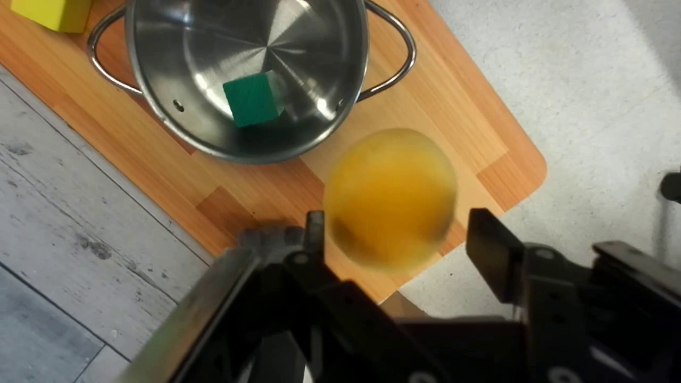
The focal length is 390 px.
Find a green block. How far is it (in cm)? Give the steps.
Pixel: (252, 100)
Edge pixels: (247, 75), (259, 123)
Apparent size = sqrt((259 - 247)^2 + (123 - 75)^2) = 49 px
True size ≈ 3.1 cm
Distance = focal length * true size / apparent size = 390 * 3.1 / 49 = 24.7 cm
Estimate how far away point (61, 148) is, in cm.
27.1
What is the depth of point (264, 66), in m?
0.271
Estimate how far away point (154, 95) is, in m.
0.224
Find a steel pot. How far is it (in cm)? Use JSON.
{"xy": [250, 143], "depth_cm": 25.4}
